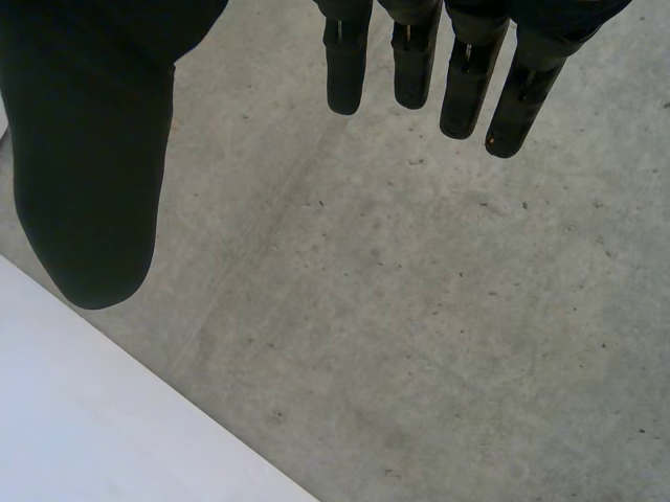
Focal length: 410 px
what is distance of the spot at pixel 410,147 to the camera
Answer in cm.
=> Close to 70.4 centimeters.
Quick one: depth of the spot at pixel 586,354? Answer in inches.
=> Roughly 24.9 inches from the viewpoint.
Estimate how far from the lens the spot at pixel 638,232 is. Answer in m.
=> It's 0.633 meters away.
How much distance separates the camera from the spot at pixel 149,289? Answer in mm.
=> Maybe 769 millimeters.
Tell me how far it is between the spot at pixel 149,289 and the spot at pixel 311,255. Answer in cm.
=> They're about 31.7 centimeters apart.
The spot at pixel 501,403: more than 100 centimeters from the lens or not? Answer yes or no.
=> no
